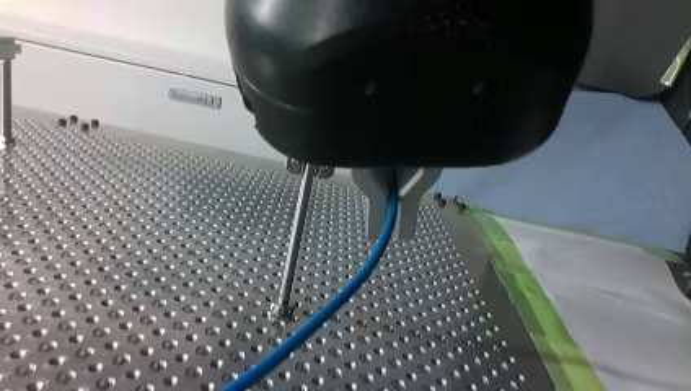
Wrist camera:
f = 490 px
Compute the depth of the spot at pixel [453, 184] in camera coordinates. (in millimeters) Approx. 934 mm.
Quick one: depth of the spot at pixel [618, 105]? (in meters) Approx. 1.102 m.
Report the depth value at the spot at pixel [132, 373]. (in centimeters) Approx. 26.8 cm.
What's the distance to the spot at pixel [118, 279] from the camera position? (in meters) Approx. 0.348 m.
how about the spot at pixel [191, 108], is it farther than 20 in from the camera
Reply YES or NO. YES.
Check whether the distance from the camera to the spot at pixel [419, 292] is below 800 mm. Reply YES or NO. YES.
